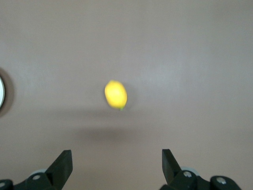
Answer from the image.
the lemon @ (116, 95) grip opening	0.064 m
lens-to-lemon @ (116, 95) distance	0.425 m
